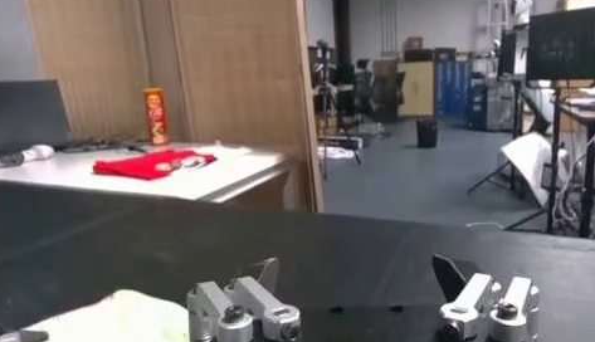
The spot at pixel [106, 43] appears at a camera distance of 1.99 meters.
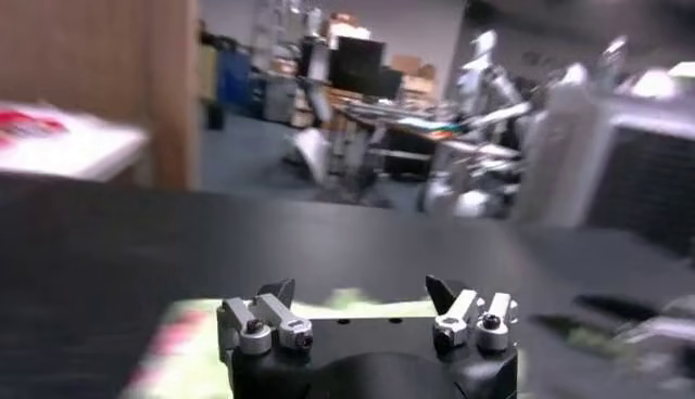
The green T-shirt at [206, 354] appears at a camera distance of 0.29 meters.
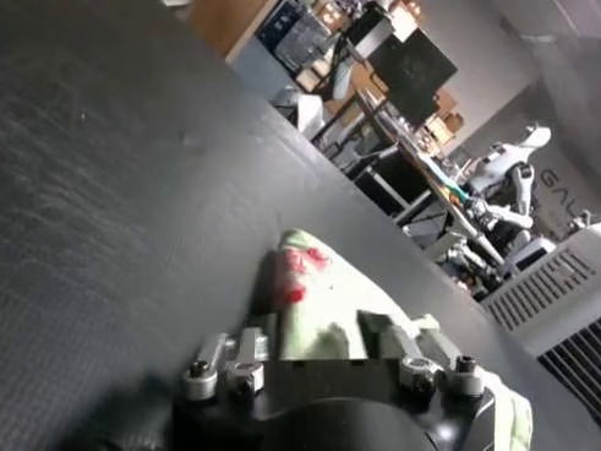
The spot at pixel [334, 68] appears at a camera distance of 3.60 meters.
